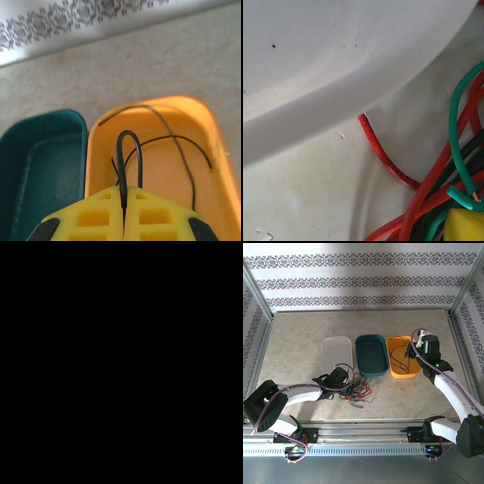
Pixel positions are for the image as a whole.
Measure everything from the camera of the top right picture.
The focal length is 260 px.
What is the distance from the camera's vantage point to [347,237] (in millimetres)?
98

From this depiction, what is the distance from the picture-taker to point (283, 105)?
3.84 inches

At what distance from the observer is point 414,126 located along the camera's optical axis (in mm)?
108

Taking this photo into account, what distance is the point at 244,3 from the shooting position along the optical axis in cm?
9.8

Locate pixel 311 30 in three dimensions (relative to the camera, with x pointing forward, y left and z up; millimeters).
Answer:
(103, 21, 36)

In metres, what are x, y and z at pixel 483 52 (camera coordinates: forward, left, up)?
(0.118, -0.050, 0.029)

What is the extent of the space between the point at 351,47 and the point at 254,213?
2.92 inches

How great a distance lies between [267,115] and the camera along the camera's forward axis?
0.315 ft

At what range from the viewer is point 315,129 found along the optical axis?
0.326 feet

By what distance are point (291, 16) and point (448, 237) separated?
0.332 ft

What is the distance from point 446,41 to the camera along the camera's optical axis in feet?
0.376

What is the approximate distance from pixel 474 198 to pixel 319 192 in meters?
0.054

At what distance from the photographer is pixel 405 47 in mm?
110

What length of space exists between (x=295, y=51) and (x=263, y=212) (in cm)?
6.3

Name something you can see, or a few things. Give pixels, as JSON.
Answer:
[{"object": "cables", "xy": [469, 184]}]
